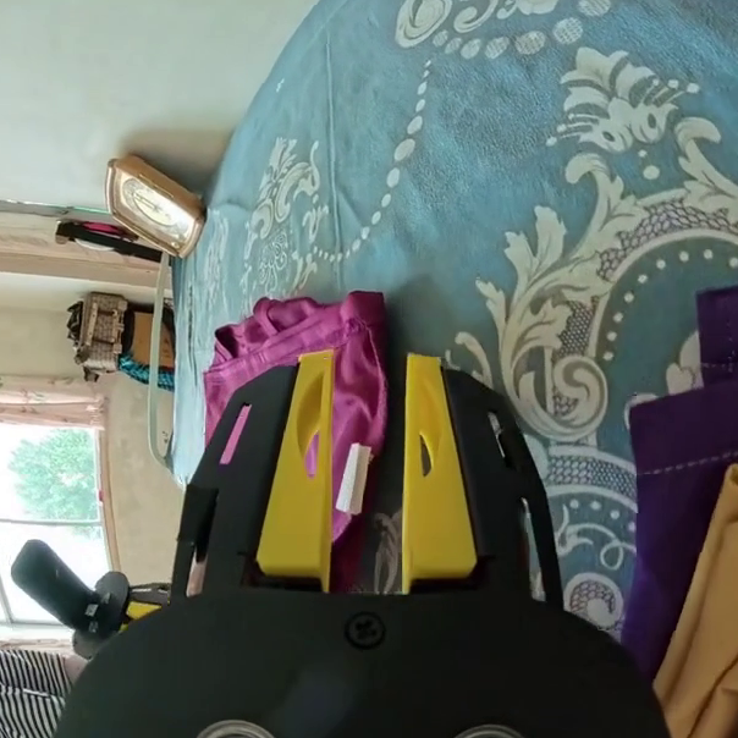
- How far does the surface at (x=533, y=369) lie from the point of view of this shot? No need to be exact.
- around 0.18 metres
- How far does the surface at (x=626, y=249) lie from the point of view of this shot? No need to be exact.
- around 0.13 metres
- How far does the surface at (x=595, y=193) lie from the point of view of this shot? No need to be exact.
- around 0.14 metres
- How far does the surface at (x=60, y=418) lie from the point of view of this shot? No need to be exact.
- around 2.88 metres
